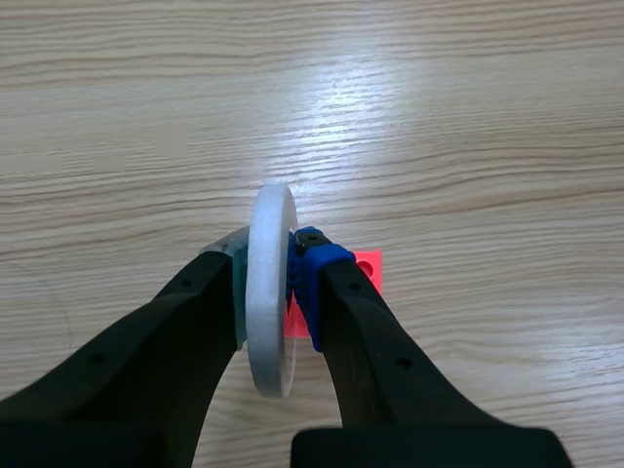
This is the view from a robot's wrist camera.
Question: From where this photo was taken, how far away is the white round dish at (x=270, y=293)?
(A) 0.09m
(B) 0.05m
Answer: A

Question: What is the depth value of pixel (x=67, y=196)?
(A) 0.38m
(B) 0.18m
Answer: B

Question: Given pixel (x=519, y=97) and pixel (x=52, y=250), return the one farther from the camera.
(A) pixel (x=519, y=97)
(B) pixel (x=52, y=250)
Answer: A

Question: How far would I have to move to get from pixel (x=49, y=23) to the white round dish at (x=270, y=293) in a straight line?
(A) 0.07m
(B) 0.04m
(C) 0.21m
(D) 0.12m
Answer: C

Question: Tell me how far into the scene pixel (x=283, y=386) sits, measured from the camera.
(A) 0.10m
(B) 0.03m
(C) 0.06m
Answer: A

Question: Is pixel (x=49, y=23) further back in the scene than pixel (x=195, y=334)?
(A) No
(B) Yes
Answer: B

